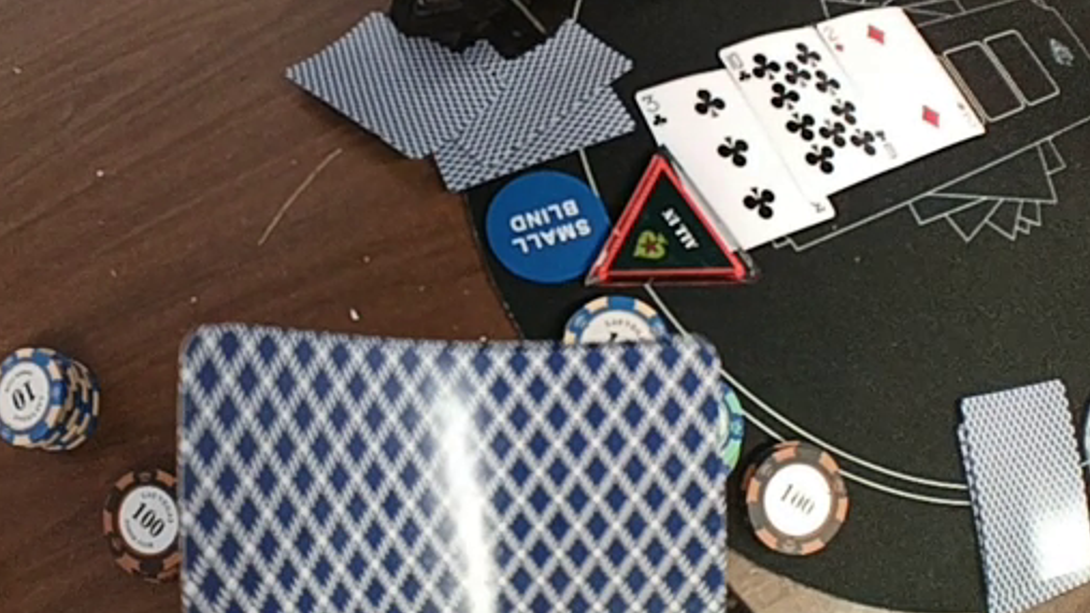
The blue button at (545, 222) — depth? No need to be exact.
Approx. 291 millimeters

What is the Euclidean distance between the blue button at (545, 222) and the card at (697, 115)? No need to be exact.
Approx. 88 millimeters

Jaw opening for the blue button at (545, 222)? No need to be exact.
Approx. 48 millimeters

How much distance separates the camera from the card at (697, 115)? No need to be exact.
Approx. 310 millimeters

